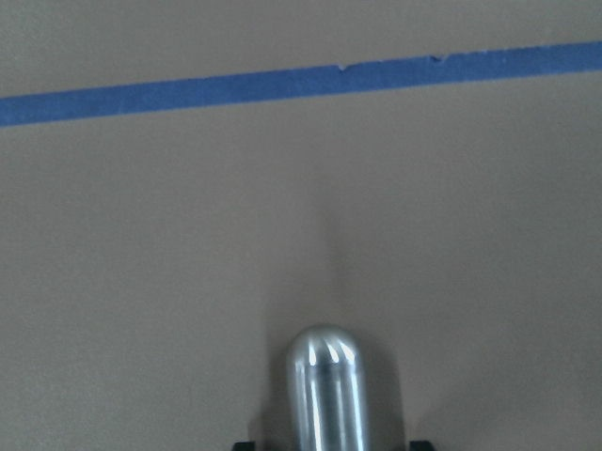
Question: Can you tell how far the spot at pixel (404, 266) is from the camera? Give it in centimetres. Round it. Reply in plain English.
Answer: The spot at pixel (404, 266) has a depth from the camera of 15 centimetres.

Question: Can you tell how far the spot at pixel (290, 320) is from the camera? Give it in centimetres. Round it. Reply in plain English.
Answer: The spot at pixel (290, 320) has a depth from the camera of 15 centimetres.

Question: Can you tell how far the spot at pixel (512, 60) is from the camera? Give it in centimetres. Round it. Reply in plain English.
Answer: The spot at pixel (512, 60) has a depth from the camera of 15 centimetres.

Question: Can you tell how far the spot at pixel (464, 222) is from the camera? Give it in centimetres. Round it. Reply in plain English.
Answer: The spot at pixel (464, 222) has a depth from the camera of 15 centimetres.

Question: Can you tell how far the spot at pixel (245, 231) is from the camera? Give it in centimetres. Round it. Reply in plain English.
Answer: The spot at pixel (245, 231) has a depth from the camera of 15 centimetres.

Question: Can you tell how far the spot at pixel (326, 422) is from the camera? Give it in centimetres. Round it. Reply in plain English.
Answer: The spot at pixel (326, 422) has a depth from the camera of 14 centimetres.

